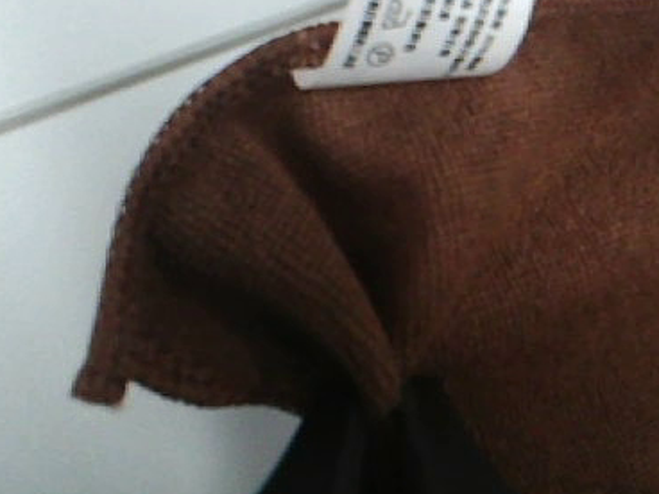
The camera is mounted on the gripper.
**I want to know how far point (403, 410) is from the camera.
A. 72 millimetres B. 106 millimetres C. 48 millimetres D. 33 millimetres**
B

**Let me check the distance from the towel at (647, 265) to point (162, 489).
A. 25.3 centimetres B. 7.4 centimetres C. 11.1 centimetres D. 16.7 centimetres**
C

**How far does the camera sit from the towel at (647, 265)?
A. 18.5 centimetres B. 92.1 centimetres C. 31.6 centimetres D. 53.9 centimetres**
A

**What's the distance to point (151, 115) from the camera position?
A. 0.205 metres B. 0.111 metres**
A

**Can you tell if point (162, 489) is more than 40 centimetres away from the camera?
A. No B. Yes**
A

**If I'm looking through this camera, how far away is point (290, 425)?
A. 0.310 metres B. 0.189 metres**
B

